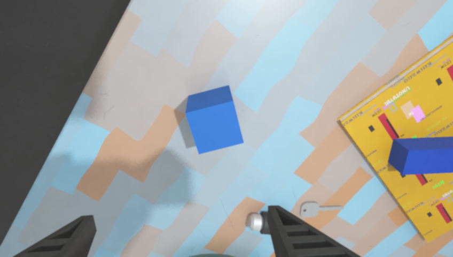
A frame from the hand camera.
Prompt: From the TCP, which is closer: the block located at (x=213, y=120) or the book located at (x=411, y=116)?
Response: The block is the nearer one.

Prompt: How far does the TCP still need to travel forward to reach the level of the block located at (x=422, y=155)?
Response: 157 millimetres forward.

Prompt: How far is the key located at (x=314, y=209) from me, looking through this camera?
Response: The depth is 349 millimetres.

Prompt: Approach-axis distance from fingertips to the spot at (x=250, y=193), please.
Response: I'd say 195 millimetres.

